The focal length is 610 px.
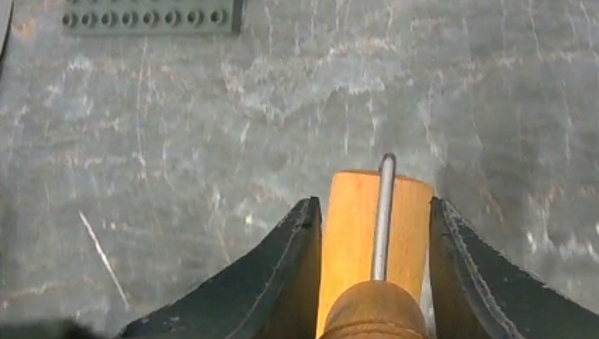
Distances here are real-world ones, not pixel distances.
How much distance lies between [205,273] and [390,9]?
181 mm

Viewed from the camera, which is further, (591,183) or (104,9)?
(104,9)

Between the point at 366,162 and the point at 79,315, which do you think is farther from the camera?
the point at 79,315

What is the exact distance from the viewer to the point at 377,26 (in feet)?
1.033

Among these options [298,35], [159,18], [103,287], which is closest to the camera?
[298,35]

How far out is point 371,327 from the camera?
9.6cm

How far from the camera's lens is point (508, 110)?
282mm

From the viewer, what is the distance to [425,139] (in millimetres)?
301

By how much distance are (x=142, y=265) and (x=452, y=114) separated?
20.6 cm

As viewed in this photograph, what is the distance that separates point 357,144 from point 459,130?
0.179 ft

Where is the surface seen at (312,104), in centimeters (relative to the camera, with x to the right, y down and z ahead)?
(0.8, -3.5, 33.1)

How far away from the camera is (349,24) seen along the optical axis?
32.3 cm

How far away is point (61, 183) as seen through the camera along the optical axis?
413mm

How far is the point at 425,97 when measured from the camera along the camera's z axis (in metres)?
0.302

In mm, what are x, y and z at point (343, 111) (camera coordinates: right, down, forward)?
(25, -31, 322)

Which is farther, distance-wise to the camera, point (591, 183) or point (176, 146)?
point (176, 146)

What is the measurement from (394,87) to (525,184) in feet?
0.271

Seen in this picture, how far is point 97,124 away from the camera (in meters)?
0.401

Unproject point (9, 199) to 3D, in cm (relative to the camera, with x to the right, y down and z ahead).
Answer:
(-19.1, 1.9, 43.5)

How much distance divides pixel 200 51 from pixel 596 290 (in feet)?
0.827

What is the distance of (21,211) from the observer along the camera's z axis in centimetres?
42.9

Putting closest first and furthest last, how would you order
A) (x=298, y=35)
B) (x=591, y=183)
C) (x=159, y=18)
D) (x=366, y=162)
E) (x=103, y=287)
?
1. (x=591, y=183)
2. (x=366, y=162)
3. (x=298, y=35)
4. (x=159, y=18)
5. (x=103, y=287)

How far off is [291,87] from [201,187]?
8.0 centimetres
